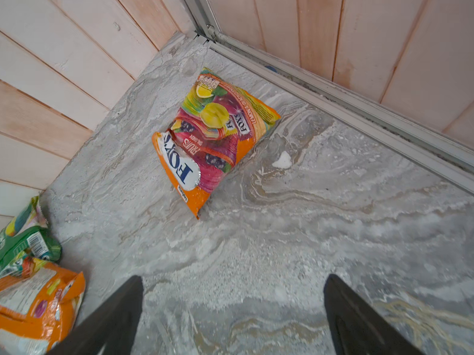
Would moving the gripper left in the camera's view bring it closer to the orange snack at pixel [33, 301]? yes
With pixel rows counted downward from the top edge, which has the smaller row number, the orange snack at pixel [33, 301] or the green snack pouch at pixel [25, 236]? the green snack pouch
